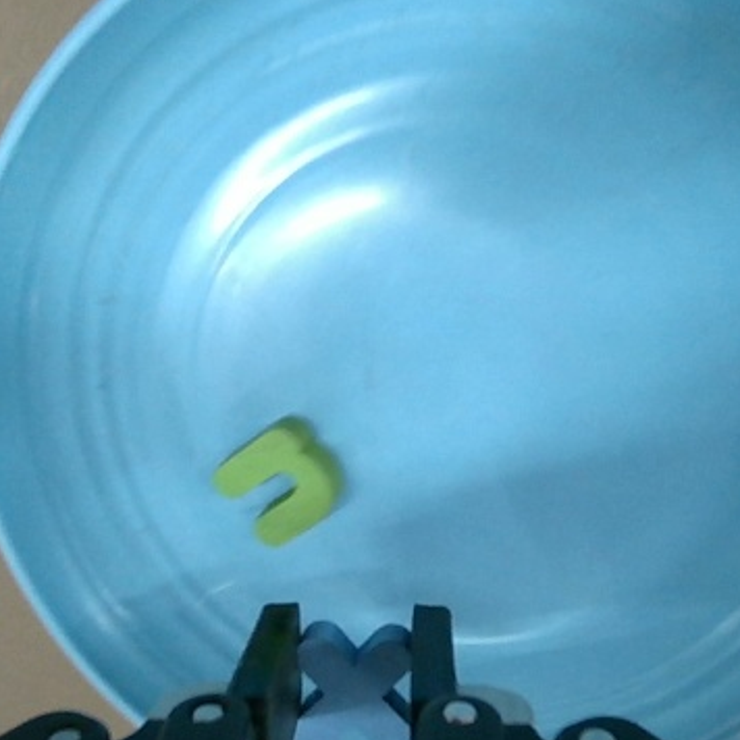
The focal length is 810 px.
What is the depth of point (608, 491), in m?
0.17
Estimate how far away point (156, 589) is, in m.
0.19
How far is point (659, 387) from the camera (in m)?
0.17
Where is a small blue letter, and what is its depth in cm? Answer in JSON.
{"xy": [352, 662], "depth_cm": 15.1}
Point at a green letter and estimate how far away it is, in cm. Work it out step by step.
Pixel: (319, 483)
Edge pixels: (250, 441), (317, 523)
Span in the image = sqrt((317 - 250)^2 + (523 - 441)^2) = 106 px
Actual span: about 2.3 cm
Depth = focal length * actual span / span in the image = 810 * 2.3 / 106 = 17.6 cm
